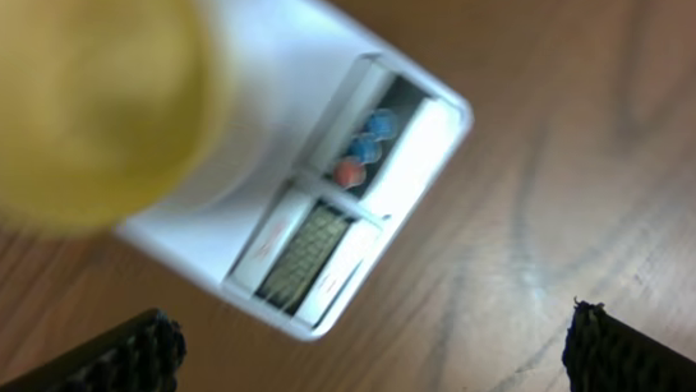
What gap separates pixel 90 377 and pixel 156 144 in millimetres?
144

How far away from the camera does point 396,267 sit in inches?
9.02

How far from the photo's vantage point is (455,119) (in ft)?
0.71

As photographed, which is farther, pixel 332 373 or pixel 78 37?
pixel 332 373

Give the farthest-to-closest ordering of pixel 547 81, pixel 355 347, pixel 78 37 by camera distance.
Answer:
pixel 355 347 > pixel 547 81 > pixel 78 37

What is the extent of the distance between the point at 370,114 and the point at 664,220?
0.17 m

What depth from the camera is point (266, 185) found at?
21.0 centimetres

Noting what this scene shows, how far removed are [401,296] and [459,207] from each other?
2.33 inches

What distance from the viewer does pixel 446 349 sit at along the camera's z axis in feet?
0.76

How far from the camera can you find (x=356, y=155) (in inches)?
8.14

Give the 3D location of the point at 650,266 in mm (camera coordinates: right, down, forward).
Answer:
(166, 39, 216)

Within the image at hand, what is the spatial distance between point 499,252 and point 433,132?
0.08 metres

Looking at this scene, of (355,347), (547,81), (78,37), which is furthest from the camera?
(355,347)

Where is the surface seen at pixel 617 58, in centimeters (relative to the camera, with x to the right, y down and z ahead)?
(14.1, -7.2, 20.6)

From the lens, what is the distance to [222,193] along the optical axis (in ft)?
0.69

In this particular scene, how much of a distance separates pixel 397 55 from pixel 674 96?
14.8cm

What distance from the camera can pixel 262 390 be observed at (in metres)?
0.24

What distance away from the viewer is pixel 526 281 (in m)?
0.22

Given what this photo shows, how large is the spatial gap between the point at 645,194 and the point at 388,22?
0.17m

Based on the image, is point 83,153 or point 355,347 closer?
point 83,153

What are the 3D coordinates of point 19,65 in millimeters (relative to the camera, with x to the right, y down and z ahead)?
(-141, -56, 185)

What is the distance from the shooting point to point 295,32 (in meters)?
0.20
